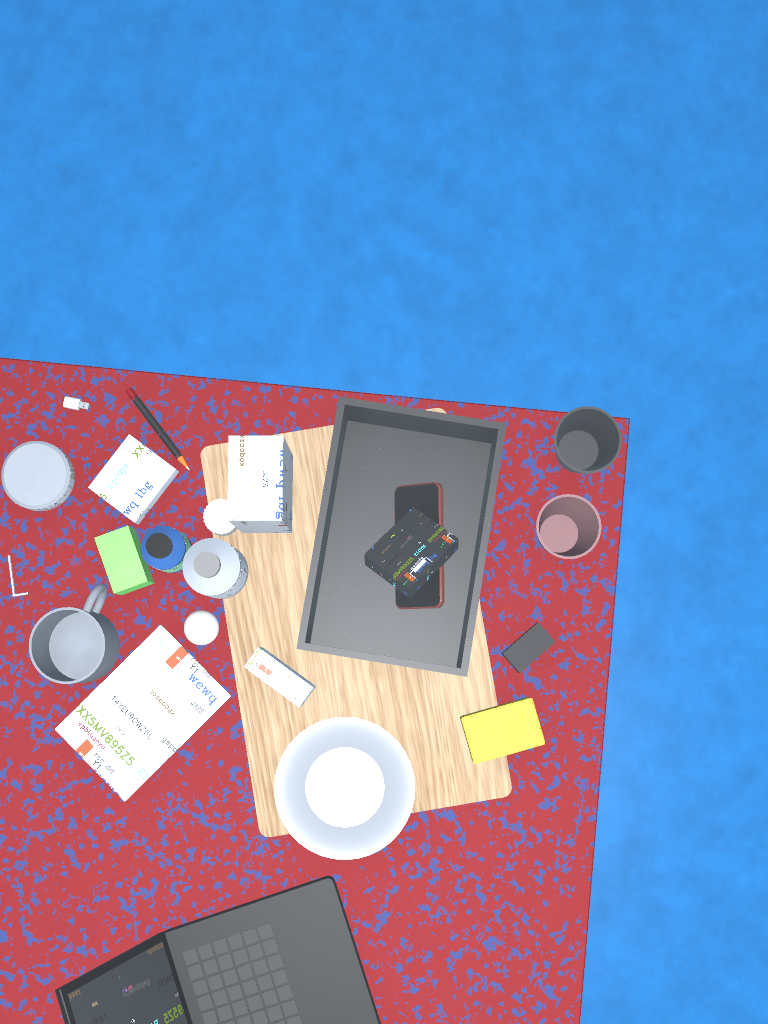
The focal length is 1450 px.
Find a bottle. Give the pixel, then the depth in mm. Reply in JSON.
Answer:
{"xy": [165, 548], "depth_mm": 1705}

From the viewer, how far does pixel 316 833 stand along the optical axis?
5.800 feet

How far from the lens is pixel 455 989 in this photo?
176.0 centimetres

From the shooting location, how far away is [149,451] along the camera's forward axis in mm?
1797

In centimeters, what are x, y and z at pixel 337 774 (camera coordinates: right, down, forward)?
(-5.7, 32.2, 178.1)

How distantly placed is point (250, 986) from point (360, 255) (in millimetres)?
1496

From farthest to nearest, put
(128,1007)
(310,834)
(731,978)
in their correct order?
(731,978), (310,834), (128,1007)

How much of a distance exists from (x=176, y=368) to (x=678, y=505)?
3.243 feet

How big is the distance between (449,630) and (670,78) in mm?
1504

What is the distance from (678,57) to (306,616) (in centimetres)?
166.3

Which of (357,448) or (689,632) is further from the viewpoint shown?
(689,632)

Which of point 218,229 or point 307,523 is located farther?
point 218,229

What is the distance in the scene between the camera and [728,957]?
2.664 m

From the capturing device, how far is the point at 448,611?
1.802 metres

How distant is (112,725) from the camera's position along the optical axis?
5.850 feet

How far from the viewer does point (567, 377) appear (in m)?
2.770

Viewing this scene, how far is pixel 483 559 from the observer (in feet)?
5.547

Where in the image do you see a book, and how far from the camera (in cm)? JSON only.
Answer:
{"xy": [142, 712], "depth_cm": 178.4}

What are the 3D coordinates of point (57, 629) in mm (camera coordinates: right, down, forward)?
(-405, 146, 1800)
